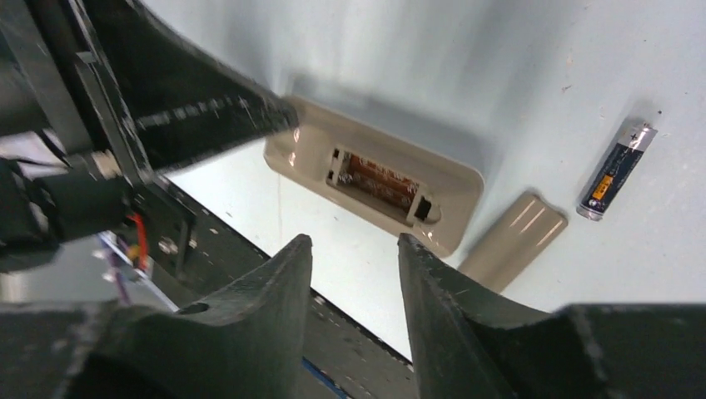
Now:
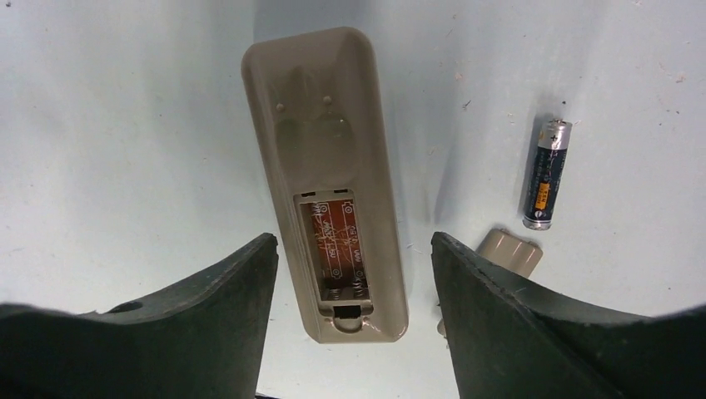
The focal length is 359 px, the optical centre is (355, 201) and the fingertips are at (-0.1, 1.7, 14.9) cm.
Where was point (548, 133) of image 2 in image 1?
[630, 131]
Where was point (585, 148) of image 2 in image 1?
[665, 162]
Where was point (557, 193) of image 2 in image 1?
[618, 191]
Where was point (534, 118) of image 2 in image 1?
[624, 118]
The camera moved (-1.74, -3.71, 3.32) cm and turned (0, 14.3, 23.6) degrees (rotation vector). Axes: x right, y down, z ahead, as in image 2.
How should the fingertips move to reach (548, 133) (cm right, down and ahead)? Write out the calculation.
In image 1: (630, 131)
Lens distortion: small
Without the rotation = (630, 131) rotated by (0, -14.3, -23.6) degrees = (469, 65)
Parallax in x = 469 − 548 = -79 px
Pixels from centre = 469 − 355 = 114 px
Depth = (focal length × move right − pixels from centre × move ahead) / parallax = (359 × (-1.74) − 114 × 3.32) / (-79) = (-624.66 − 378.48) / (-79) = -1003.14 / (-79) = 12.7 cm
Right of the camera = (x − centre x) × depth / focal length = (548 − 355) × 12.7 / 359 = 6.8 cm
Down from the camera = (y − centre y) × depth / focal length = (133 − 201) × 12.7 / 359 = -2.4 cm
From the fingertips = (right, down, depth) − fingertips = (6.8, -2.4, 12.7) − (-0.1, 1.7, 14.9) = (6.9, -4.1, -2.2) cm
If I closed now, would that point be between the fingertips? no
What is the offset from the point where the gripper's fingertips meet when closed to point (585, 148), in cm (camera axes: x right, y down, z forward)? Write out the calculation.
In image 1: (665, 162)
Lens distortion: small
Without the rotation = (665, 162) rotated by (0, -14.3, -23.6) degrees = (503, 81)
Parallax in x = 503 − 585 = -82 px
Pixels from centre = 503 − 355 = 148 px
Depth = (focal length × move right − pixels from centre × move ahead) / parallax = (359 × (-1.74) − 148 × 3.32) / (-82) = (-624.66 − 491.36) / (-82) = -1116.02 / (-82) = 13.6 cm
Right of the camera = (x − centre x) × depth / focal length = (585 − 355) × 13.6 / 359 = 8.7 cm
Down from the camera = (y − centre y) × depth / focal length = (148 − 201) × 13.6 / 359 = -2.0 cm
From the fingertips = (right, down, depth) − fingertips = (8.7, -2.0, 13.6) − (-0.1, 1.7, 14.9) = (8.8, -3.7, -1.3) cm
If I closed now, would that point be between the fingertips? no
